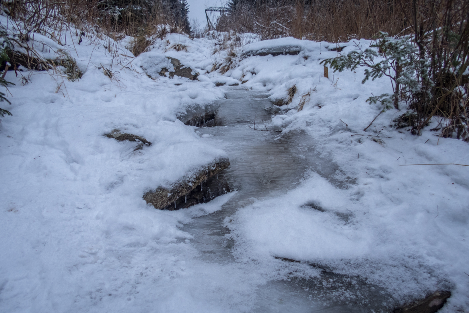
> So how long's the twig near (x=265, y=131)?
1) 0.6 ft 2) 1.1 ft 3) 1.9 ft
2)
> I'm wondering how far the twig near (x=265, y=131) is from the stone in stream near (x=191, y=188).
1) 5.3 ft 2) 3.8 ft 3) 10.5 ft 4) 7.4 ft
2)
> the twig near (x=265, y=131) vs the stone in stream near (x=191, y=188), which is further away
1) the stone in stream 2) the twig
2)
